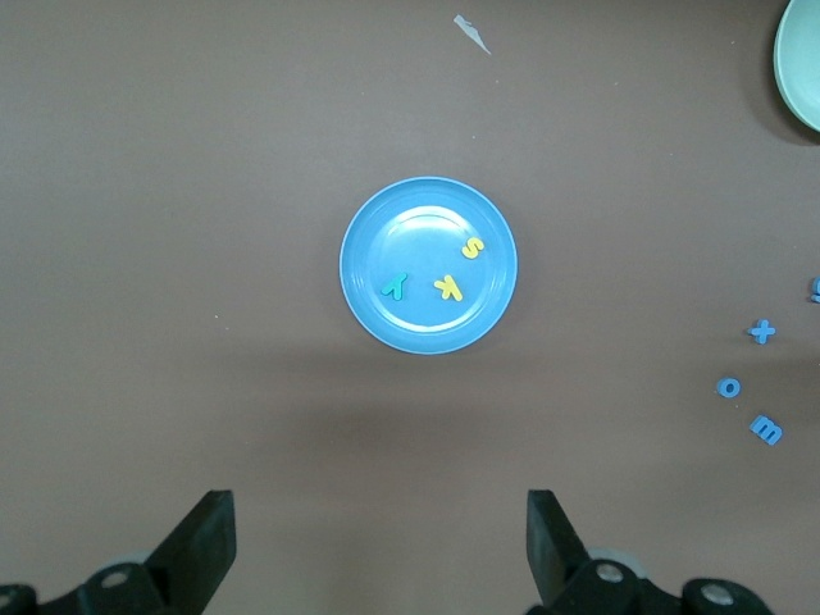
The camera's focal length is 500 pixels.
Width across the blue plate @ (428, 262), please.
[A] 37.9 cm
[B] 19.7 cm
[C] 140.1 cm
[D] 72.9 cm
[B]
